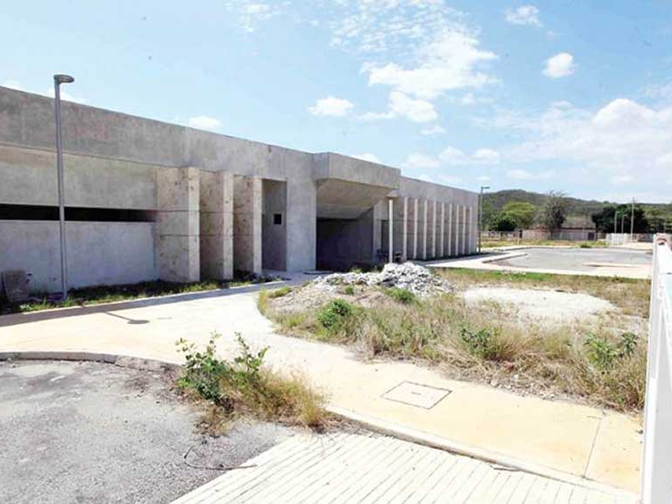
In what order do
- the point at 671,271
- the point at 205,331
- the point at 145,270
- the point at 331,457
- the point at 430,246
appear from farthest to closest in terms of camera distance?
the point at 430,246
the point at 145,270
the point at 205,331
the point at 331,457
the point at 671,271

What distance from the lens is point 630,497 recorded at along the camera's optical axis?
3.53m

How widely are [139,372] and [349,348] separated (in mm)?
3165

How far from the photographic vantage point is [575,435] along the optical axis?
179 inches

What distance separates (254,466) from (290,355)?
3237 mm

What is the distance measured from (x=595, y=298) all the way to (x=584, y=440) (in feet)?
37.8

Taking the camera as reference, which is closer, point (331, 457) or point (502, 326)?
point (331, 457)

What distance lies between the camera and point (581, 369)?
19.5 ft

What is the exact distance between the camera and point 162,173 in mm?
15271

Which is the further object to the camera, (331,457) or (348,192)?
(348,192)

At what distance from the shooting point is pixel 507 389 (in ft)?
19.0

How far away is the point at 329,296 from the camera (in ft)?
38.6

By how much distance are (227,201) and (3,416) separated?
11761 mm

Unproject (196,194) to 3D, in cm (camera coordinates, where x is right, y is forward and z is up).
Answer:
(-448, 1506, 184)

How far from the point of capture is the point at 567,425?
188 inches

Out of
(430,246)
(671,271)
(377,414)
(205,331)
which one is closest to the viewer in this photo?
(671,271)

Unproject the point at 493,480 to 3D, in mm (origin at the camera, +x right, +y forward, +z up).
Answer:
(1246, 3802, -1817)

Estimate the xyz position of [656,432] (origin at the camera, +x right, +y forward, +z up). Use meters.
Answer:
(1.10, 1.66, -0.62)

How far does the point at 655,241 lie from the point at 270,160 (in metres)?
15.2

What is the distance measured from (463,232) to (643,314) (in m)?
27.0

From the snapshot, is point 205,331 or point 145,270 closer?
point 205,331

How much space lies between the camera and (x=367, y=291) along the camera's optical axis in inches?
487

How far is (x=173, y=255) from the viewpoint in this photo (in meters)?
15.3
